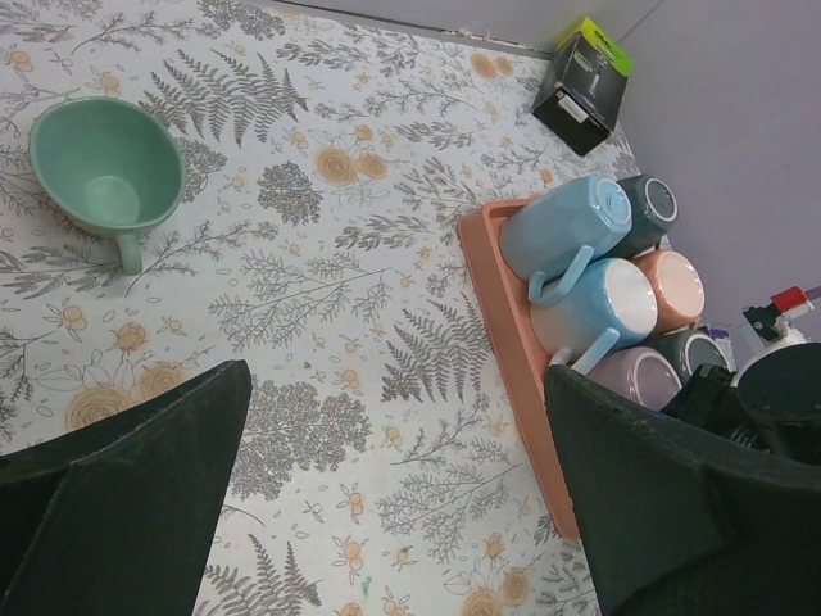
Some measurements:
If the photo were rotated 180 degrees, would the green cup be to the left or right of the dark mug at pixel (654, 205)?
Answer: Right
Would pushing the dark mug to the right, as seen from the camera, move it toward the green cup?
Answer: No
